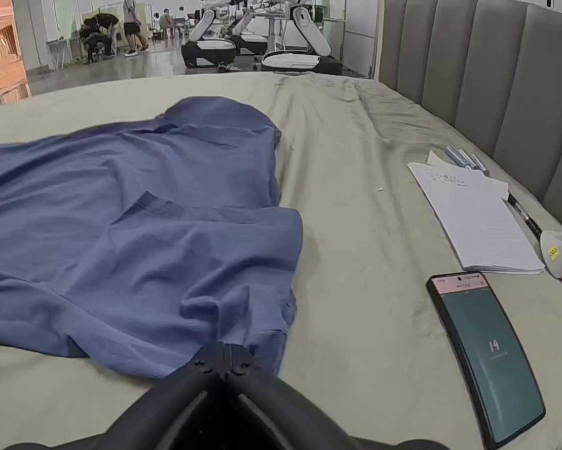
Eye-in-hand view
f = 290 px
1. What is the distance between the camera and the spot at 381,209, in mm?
The depth is 330 mm.
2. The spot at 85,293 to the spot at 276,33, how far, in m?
4.753 m
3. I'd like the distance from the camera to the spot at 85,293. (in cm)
18.4 cm or so.
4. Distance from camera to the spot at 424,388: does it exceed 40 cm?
nope
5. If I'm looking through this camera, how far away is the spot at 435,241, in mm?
It's 298 mm away.
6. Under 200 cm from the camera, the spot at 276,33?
nope
